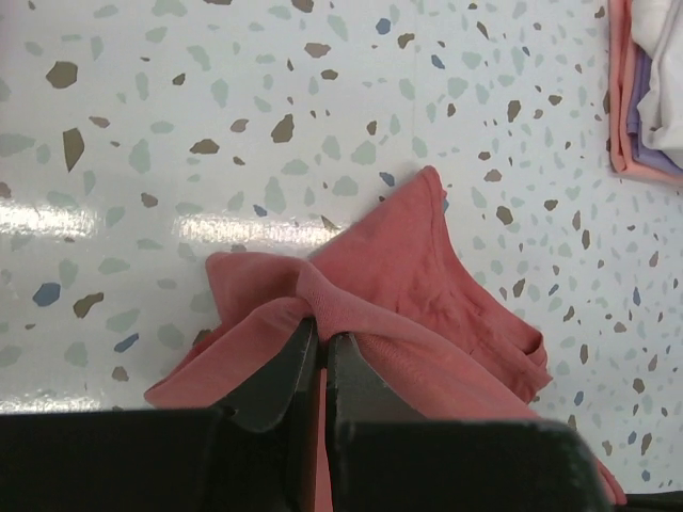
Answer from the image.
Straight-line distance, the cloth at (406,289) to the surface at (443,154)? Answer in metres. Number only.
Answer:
0.124
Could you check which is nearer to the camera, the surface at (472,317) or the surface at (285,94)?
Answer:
surface at (285,94)
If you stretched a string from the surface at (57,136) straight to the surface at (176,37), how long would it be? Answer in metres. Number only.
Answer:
0.101
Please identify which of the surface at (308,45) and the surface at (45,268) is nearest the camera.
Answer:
surface at (45,268)
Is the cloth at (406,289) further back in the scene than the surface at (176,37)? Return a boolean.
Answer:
True
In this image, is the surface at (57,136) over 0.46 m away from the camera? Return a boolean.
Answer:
False
